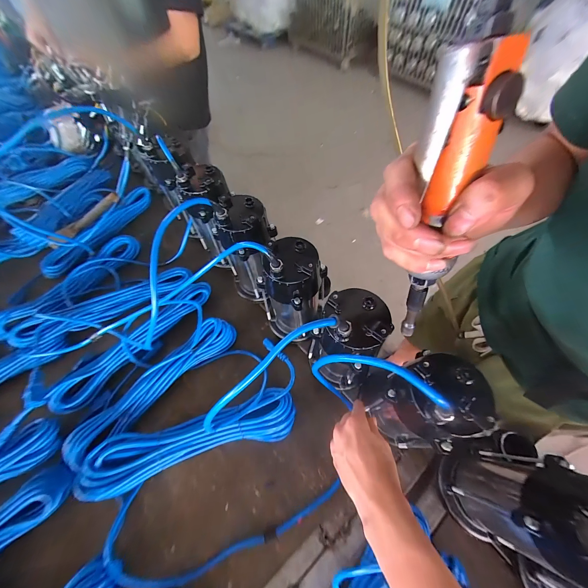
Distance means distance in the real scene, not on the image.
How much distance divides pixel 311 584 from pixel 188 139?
1.33 m

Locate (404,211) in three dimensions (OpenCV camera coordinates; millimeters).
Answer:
(64, -48, 145)

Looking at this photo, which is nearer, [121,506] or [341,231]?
[121,506]

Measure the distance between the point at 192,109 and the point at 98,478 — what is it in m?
1.40

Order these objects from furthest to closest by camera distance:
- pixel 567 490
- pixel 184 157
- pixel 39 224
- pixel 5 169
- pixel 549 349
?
pixel 5 169 > pixel 39 224 > pixel 184 157 > pixel 549 349 > pixel 567 490

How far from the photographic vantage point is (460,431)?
10.02 inches

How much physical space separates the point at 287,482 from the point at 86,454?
344 mm

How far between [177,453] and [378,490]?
32.5 cm

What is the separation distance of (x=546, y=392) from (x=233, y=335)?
54.7 cm

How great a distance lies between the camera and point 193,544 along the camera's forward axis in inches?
15.62

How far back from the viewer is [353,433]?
1.061ft

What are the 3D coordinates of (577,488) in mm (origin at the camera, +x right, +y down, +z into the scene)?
(284, 194, 250)

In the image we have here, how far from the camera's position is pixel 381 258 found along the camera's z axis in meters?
2.11

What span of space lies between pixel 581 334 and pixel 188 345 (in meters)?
0.58

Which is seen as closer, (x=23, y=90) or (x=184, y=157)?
(x=184, y=157)

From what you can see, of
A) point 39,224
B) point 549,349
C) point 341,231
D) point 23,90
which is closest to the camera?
point 549,349

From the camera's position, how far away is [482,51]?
11.6 centimetres

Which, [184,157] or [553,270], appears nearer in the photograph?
[553,270]

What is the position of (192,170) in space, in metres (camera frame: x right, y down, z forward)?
(-0.194, -0.235, 0.478)

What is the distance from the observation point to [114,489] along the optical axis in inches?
15.55

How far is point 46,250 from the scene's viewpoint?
681 millimetres

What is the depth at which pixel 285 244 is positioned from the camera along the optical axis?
1.266 feet

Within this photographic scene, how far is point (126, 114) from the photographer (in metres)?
0.56
